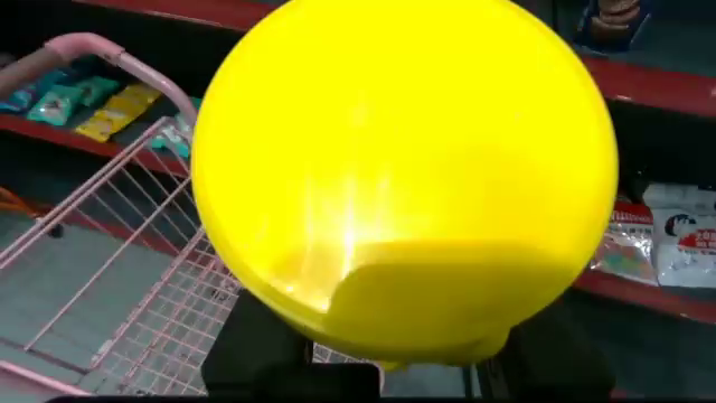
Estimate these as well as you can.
How far into the scene is the point at (102, 119), counting from the camera?
Answer: roughly 0.942 metres
Compare the point at (658, 280) with the point at (52, 174): which one is closer to the camera?
Answer: the point at (658, 280)
Which is the more faraway one, the point at (198, 35) or the point at (141, 243)?
Answer: the point at (141, 243)
Is the point at (690, 369) more in the foreground than the point at (109, 249)? Answer yes or no.
Answer: yes
Give the 3D distance separating the point at (102, 119) and the point at (658, 280).
Answer: roughly 1.337 metres
